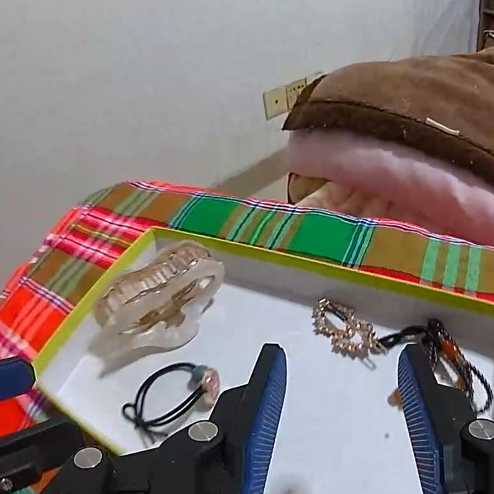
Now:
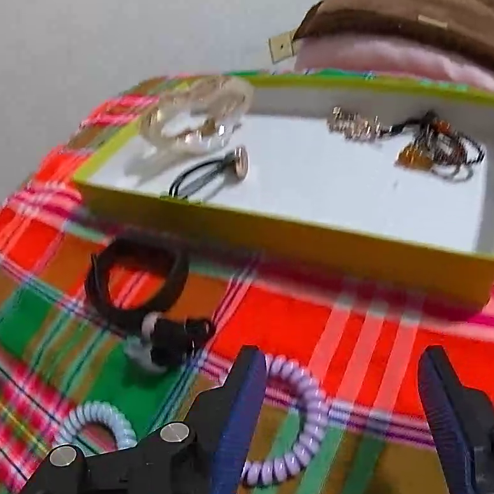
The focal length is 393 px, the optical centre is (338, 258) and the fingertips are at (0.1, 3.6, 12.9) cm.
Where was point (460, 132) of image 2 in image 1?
[468, 362]
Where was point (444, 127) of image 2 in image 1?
[450, 349]
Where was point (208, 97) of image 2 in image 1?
[171, 280]
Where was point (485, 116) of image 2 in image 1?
out of view
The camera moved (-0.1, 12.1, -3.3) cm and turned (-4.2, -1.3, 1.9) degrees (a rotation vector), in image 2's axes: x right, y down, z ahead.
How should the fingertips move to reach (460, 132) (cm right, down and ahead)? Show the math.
Match in image 1: (468, 362)
Lens distortion: significant, but it mostly cancels in the depth
With the camera's turn undone = (468, 362) rotated by (4.2, 1.3, -1.9) degrees = (479, 328)
Shift in y = 328 - 132 = 196 px
Pixels from centre = 328 - 258 = 70 px
Depth = (focal length · move down - pixels from centre · move ahead) / shift = (393 · 12.1 - 70 · (-3.3)) / 196 = (4755.3 - (-231)) / 196 = 4986.3 / 196 = 25.4 cm
Right of the camera ≈ 8.5 cm
Down from the camera ≈ -8.8 cm
From the fingertips = (right, down, depth) - fingertips = (8.5, -8.8, 25.4) - (0.1, 3.6, 12.9) = (8.4, -12.4, 12.5) cm
Between the fingers? no
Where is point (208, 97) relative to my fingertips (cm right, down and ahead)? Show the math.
Match in image 1: (171, 280)
Lens distortion: too large to triangulate
Depth ≈ 25.7 cm
Right of the camera ≈ -9.4 cm
Down from the camera ≈ -11.6 cm
From the fingertips = (right, down, depth) - fingertips = (-9.4, -11.6, 25.7) - (0.1, 3.6, 12.9) = (-9.5, -15.2, 12.8) cm
Between the fingers? no
